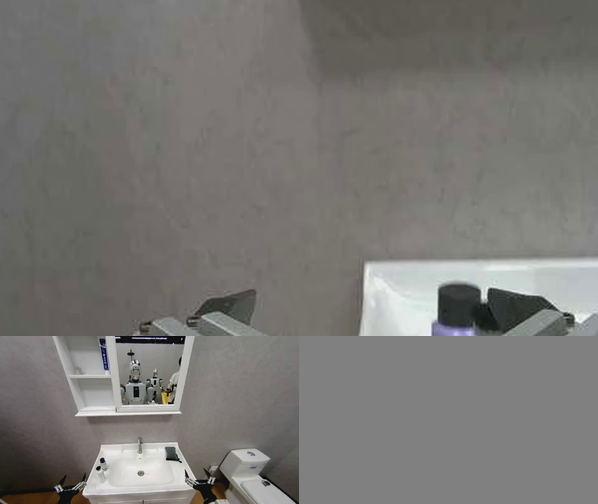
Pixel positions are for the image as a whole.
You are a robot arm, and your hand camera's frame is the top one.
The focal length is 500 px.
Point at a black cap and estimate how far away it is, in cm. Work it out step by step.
Position in the image: (455, 311)
Endpoints: (458, 327), (460, 282)
Size in pixels = √((460 − 458)² + (327 − 282)²) = 45 px
Actual size ≈ 3.7 cm
Depth = focal length × actual size ÷ size in pixels = 500 × 3.7 ÷ 45 = 41.1 cm
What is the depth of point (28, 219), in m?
0.696
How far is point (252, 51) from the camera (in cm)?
63.9
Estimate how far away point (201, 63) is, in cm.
64.6
